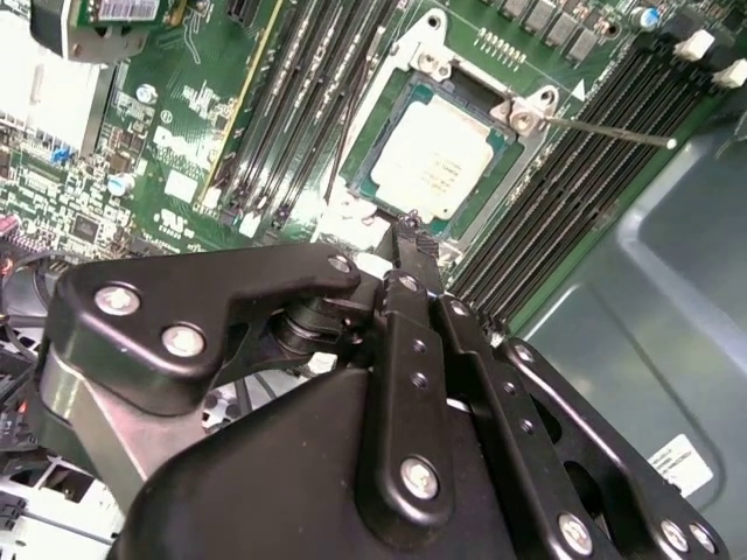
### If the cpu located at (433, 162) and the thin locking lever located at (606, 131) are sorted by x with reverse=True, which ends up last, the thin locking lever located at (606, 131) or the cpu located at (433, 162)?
the cpu

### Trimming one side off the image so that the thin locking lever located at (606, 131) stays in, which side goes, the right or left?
left

